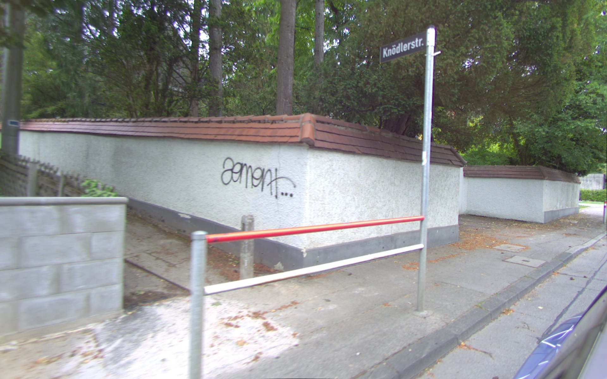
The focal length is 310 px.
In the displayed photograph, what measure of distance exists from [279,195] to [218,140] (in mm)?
1659

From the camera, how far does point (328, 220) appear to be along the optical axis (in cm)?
470

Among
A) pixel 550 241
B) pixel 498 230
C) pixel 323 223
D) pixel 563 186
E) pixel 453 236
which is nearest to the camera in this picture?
pixel 323 223

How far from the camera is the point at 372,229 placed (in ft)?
17.8

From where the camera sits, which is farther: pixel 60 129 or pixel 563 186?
pixel 563 186

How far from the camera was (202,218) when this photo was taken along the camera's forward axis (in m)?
5.74

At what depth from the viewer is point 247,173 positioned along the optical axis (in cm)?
511

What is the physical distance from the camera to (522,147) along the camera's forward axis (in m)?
17.9

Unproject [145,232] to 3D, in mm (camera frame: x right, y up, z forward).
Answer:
(-2927, -861, 5972)

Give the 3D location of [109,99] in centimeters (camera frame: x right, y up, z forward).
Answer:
(-444, 195, 735)

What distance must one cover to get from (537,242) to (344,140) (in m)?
6.32

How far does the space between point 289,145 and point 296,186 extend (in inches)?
23.2

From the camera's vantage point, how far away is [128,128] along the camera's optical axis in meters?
7.43

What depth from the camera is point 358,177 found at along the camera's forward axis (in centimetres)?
511

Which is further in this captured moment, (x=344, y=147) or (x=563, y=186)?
(x=563, y=186)

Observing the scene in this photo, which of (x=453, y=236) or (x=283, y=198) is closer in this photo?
(x=283, y=198)

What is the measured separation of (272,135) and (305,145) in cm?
61

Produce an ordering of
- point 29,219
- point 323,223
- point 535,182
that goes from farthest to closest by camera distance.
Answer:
point 535,182 > point 323,223 > point 29,219

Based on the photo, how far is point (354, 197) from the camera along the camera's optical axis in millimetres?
5058

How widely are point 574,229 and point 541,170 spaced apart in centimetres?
292

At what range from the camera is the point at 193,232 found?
5918 mm

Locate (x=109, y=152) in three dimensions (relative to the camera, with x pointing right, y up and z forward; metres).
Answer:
(-4.95, 0.84, 8.17)

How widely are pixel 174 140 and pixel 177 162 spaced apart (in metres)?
0.44
